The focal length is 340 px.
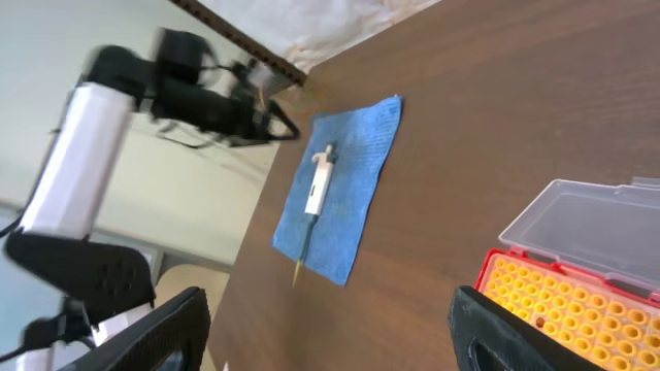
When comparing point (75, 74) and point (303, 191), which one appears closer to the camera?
point (303, 191)

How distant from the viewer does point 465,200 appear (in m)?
0.371

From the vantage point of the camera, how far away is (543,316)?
220 millimetres

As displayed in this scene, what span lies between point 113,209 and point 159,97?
4.138 ft

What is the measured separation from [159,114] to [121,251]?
19.5 cm

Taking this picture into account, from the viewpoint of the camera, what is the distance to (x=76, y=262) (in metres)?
0.339

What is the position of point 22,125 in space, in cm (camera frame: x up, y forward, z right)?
(23.7, 127.9, -116.8)

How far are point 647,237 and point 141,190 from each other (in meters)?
1.662

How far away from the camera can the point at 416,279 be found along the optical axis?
388 millimetres

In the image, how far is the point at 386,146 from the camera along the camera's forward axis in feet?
1.720

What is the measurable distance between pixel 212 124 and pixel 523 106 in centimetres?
39.6

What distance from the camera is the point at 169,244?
1600 mm

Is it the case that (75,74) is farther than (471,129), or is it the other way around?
(75,74)

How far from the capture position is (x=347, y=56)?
0.779 meters

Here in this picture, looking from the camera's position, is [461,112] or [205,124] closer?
[461,112]

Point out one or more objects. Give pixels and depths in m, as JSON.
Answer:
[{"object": "tip box", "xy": [576, 308], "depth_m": 0.207}]

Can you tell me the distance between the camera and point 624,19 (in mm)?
301

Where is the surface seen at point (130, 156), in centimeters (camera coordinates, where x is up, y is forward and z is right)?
(13.7, 148.3, -87.2)
